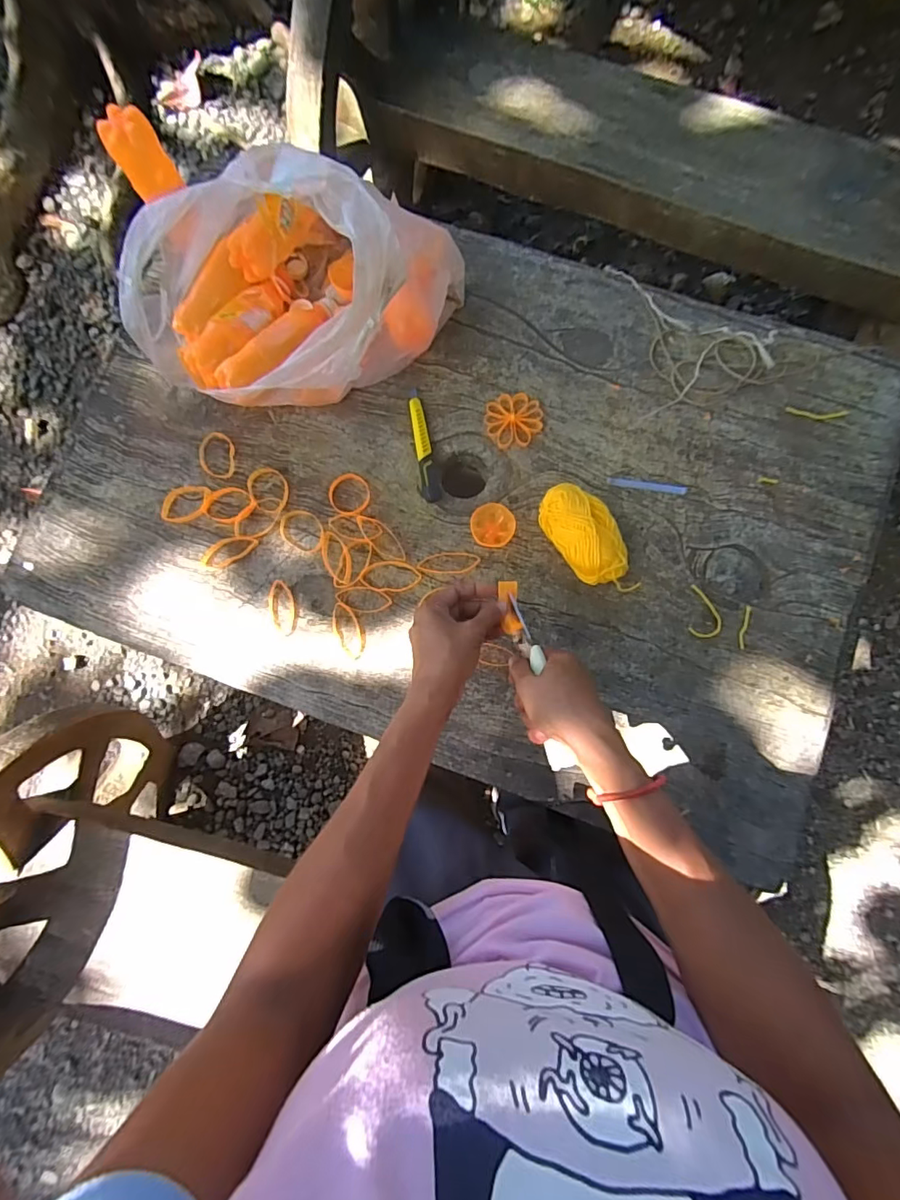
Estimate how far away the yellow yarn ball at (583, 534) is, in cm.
54.4
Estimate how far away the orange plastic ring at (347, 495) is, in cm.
58.7
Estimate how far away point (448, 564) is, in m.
0.572
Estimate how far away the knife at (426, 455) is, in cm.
58.9
